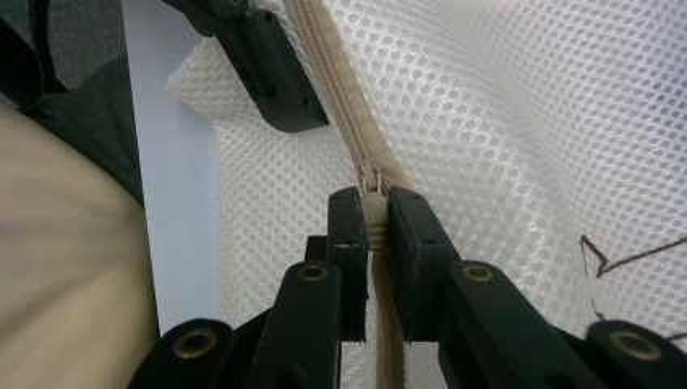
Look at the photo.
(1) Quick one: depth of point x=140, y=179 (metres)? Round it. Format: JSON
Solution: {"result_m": 0.24}
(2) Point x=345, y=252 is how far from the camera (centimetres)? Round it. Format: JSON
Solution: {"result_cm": 7}
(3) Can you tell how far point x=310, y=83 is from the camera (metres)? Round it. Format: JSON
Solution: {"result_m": 0.13}
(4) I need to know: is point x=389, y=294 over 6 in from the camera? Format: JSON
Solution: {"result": false}
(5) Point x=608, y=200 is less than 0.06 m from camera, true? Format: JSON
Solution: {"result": false}
